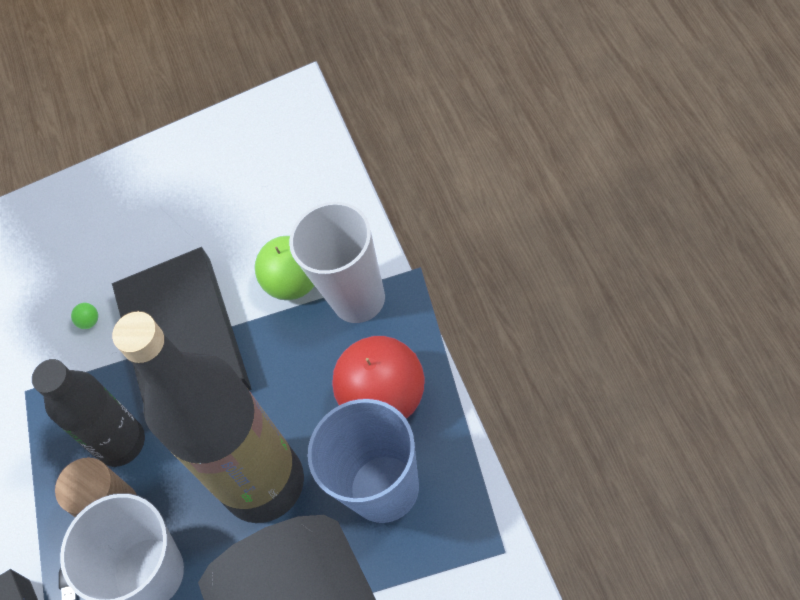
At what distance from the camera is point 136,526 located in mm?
1038

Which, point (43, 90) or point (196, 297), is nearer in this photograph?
point (196, 297)

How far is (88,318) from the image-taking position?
3.807 ft

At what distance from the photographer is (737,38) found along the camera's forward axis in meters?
2.135

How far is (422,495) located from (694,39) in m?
1.379

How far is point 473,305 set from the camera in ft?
6.515

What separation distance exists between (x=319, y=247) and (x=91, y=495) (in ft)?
0.957

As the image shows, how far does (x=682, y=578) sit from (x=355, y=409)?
90.6cm

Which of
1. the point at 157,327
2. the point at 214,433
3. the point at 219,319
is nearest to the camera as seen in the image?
the point at 157,327

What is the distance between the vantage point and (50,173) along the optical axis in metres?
2.287

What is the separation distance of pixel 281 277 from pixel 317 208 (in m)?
0.087

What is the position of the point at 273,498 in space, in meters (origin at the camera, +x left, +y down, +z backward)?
(0.106, 0.167, -1.015)

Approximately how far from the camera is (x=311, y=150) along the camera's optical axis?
1.229 m

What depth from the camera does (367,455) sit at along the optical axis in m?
1.045

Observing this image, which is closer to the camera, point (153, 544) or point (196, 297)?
point (153, 544)

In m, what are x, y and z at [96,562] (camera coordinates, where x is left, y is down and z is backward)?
(0.257, 0.223, -1.025)

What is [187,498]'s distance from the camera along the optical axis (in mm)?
1073

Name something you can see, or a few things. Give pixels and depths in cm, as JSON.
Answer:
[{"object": "ball", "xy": [84, 315], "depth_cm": 115.9}, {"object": "bottle", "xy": [212, 423], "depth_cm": 88.2}]
